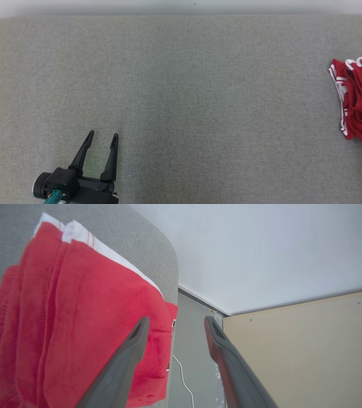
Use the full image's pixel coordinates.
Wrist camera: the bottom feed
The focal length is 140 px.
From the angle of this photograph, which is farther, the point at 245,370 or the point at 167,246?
the point at 167,246

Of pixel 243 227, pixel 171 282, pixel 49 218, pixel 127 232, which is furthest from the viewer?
pixel 243 227

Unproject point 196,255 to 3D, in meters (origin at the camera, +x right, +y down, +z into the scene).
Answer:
(0.060, -0.228, 0.519)

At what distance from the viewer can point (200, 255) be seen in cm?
51.6

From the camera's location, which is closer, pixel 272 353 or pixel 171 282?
pixel 171 282

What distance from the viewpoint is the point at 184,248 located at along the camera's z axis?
49.0 cm

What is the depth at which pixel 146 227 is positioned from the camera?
294mm

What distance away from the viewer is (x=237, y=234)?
42.6 cm

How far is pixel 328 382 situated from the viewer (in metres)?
0.56

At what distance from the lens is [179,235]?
44.3 centimetres

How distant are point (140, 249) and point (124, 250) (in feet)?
0.13

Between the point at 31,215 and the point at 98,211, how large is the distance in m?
0.09

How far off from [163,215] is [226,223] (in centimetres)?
18.2

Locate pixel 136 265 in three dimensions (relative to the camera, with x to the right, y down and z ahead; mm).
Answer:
(-80, -90, 247)

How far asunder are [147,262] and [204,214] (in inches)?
9.64

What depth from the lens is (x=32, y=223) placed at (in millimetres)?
145

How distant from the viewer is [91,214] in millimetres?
203
